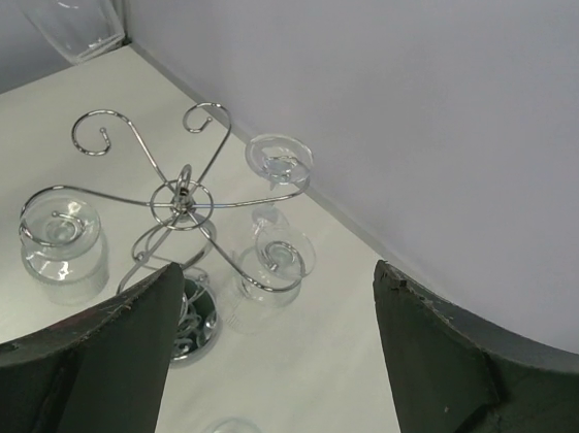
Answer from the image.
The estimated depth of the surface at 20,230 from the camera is 301 millimeters.
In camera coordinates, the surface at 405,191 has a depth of 715 millimeters.
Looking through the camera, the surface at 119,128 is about 800 millimeters away.
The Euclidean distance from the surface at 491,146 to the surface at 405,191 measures 174 millimeters.
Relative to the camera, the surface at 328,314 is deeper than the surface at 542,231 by 103 millimeters.
